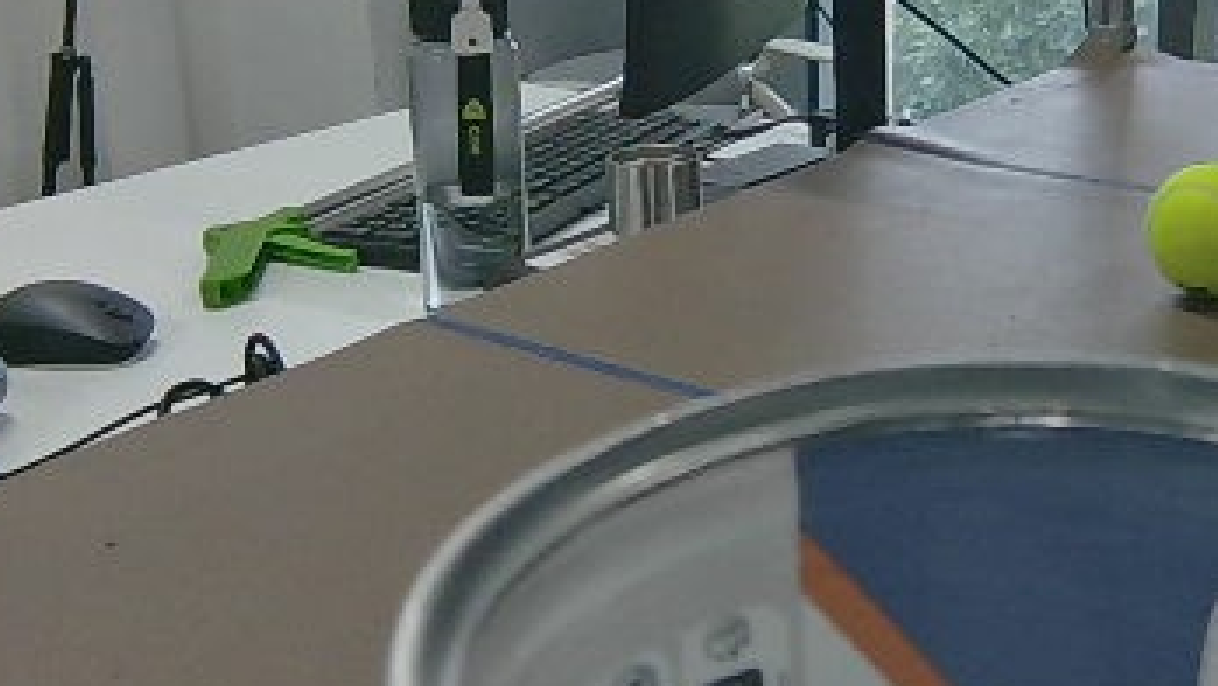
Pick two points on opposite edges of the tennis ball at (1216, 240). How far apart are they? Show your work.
Physical size ≈ 6.3 cm
Edges: (1216, 162), (1216, 295)
Size in pixels = 295 − 162 = 133 px
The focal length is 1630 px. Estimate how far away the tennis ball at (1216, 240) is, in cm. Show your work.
Depth = focal length × physical size / size in pixels = 1630 × 6.3 / 133 = 77.2 cm
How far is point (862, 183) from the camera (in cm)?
100.1
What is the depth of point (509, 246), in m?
1.029
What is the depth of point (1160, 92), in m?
1.245
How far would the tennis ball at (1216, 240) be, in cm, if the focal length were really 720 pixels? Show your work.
Depth = focal length × physical size / size in pixels = 720 × 6.3 / 133 = 34.1 cm
